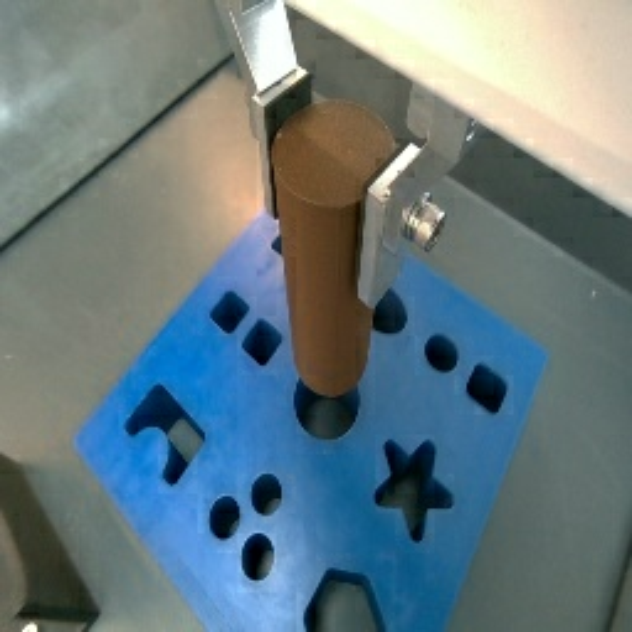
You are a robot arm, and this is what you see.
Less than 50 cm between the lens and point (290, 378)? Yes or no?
yes
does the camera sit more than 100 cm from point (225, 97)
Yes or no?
no
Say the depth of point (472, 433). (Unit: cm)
Close to 23.8 cm.
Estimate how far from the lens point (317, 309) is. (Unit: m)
Close to 0.144 m.
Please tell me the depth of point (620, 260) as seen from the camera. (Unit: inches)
The depth is 12.6 in.
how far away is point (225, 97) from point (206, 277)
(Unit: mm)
Just about 238 mm.
